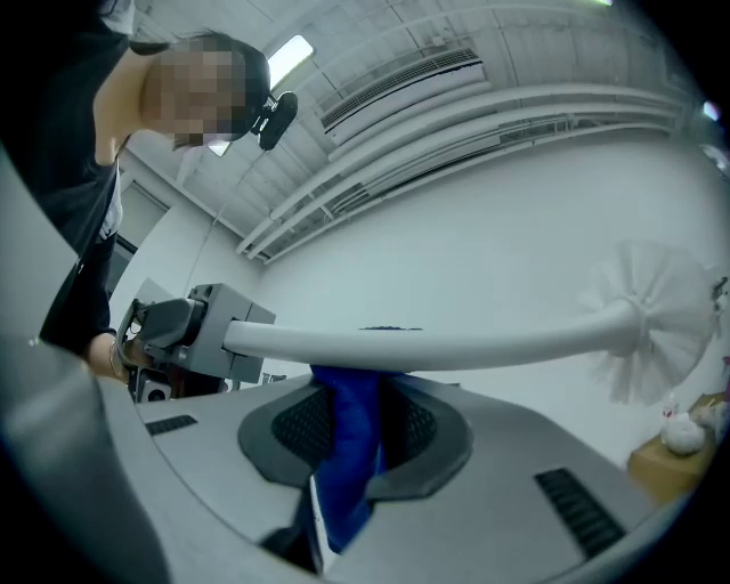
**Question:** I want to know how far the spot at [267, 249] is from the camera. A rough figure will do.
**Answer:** 234 cm

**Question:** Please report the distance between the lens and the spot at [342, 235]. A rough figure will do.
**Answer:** 160 cm

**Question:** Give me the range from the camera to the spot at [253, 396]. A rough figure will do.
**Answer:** 6 cm

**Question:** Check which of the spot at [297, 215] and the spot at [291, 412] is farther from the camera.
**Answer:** the spot at [297, 215]

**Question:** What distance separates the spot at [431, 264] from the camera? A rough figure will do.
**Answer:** 94 cm

